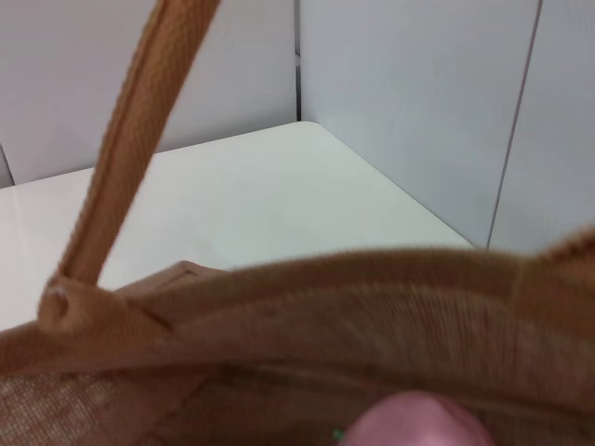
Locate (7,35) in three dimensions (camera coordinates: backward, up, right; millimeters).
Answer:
(-602, 200, -314)

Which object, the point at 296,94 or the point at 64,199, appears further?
the point at 296,94

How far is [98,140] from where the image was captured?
0.71m

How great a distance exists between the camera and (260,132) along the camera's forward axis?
0.78m

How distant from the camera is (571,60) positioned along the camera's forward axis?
401 millimetres

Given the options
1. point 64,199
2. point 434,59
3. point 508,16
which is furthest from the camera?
point 64,199

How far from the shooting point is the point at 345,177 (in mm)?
679

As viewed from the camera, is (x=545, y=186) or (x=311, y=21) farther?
(x=311, y=21)

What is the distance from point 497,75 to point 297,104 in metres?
0.40

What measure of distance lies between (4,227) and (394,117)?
0.44m

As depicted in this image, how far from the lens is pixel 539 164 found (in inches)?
17.94

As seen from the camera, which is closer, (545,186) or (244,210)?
(545,186)

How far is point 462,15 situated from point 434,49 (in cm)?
5.0

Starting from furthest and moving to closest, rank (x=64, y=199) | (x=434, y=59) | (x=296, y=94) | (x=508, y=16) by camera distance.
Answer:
1. (x=296, y=94)
2. (x=64, y=199)
3. (x=434, y=59)
4. (x=508, y=16)

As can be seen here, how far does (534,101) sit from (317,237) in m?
0.24

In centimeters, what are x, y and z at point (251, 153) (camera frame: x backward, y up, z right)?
(-73.0, 9.2, -6.8)

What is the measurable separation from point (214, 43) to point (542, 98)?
1.386 feet

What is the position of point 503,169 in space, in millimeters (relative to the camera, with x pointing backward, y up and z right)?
(-497, 48, 175)

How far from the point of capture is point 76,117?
0.69 m

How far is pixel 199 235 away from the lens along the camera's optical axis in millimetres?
579

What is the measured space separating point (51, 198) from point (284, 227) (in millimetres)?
279

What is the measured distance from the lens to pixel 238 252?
0.55m

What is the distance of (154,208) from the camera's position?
0.62 metres
